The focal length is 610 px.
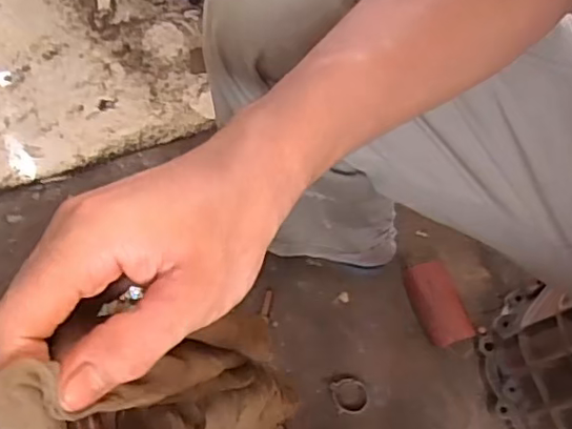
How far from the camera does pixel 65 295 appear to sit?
0.655 feet

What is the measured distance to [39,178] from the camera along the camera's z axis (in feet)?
2.774

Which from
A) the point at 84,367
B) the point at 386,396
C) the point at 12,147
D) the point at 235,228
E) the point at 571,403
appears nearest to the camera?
the point at 84,367

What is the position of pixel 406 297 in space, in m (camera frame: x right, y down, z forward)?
(0.152, 0.104, 0.773)

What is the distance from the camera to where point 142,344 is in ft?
0.659

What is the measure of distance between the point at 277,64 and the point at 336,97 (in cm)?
10.7

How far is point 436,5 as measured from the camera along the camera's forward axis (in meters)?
0.292

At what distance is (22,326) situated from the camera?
192 millimetres

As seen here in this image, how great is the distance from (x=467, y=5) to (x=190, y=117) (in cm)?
63.0

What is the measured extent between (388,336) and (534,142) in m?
0.426

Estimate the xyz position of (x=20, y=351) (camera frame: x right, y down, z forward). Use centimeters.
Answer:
(-8.3, 4.3, 19.1)

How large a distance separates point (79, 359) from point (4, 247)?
64.9 cm

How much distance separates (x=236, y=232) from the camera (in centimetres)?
22.7

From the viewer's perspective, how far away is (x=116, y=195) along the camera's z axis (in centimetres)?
21.1

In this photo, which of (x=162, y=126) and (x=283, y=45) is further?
(x=162, y=126)

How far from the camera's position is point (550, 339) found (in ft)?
2.002

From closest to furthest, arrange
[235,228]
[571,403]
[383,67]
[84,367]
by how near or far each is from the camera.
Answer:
1. [84,367]
2. [235,228]
3. [383,67]
4. [571,403]

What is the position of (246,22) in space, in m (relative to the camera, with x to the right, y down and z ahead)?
(-0.023, -0.110, 0.350)

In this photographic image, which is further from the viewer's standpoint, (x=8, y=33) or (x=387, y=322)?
(x=8, y=33)

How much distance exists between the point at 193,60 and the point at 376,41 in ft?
2.225

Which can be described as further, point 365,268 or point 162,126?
point 162,126

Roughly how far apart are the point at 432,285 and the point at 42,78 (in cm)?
62.5

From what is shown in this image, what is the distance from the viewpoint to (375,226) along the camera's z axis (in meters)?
0.643
